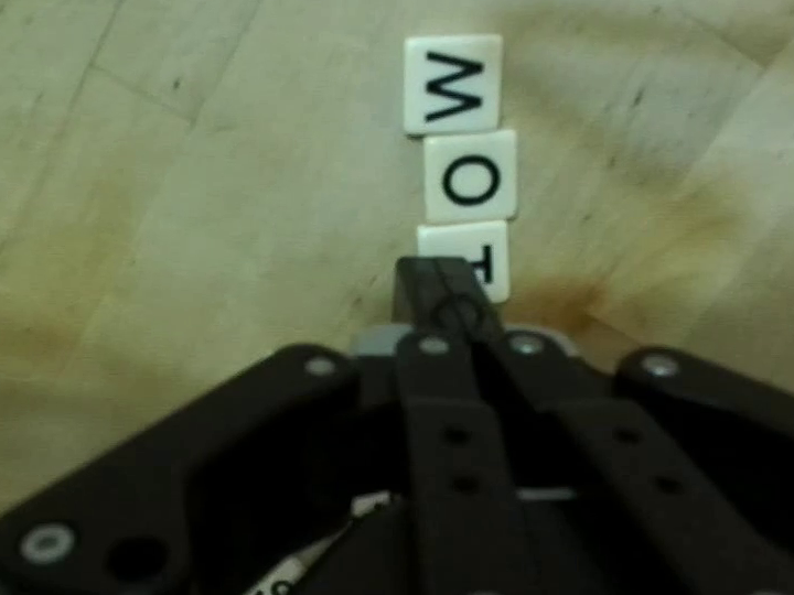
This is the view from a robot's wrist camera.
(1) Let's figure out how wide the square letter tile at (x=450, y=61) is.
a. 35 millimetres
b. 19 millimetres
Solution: b
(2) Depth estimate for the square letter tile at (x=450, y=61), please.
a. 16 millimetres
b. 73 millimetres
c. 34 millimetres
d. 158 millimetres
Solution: d
